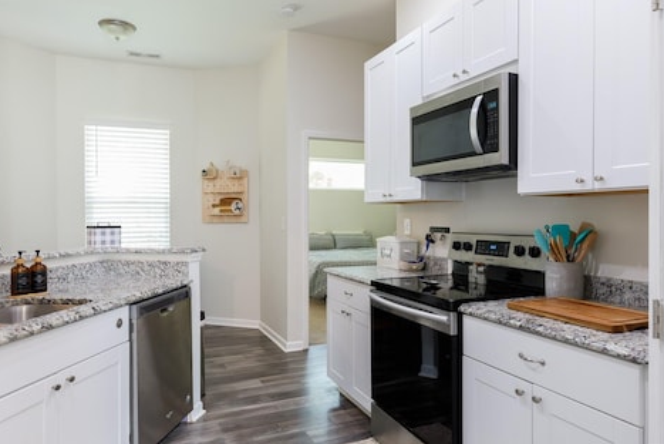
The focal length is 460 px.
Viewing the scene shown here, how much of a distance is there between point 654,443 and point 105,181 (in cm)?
527

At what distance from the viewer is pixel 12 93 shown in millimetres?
4475

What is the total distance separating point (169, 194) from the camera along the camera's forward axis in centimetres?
532

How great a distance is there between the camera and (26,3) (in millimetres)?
3691

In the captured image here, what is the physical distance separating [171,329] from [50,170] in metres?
3.23

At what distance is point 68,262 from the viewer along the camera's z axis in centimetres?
268

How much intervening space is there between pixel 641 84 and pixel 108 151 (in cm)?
499

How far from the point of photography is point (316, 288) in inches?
249

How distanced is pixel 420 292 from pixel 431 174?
2.28 ft

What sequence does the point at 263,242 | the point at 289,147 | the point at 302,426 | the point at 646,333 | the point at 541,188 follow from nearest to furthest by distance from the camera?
the point at 646,333, the point at 541,188, the point at 302,426, the point at 289,147, the point at 263,242

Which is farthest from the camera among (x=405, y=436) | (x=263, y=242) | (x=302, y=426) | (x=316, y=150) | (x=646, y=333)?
(x=316, y=150)

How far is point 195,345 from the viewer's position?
9.52ft

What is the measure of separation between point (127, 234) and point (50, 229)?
0.73 metres

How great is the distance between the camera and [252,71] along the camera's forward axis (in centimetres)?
529

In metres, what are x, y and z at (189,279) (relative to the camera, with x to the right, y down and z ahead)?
(-0.87, 0.35, 2.85)

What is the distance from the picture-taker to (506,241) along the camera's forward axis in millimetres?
2382

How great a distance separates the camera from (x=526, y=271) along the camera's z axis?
2240 millimetres

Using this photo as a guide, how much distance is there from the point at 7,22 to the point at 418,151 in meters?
3.82

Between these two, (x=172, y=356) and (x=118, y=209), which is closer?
(x=172, y=356)

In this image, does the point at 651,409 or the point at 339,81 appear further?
the point at 339,81

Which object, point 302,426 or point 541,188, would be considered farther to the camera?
point 302,426

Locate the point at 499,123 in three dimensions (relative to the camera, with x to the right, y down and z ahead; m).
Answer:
(0.73, -0.43, 2.01)

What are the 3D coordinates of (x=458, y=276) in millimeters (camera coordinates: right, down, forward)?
(745, 322, 2711)
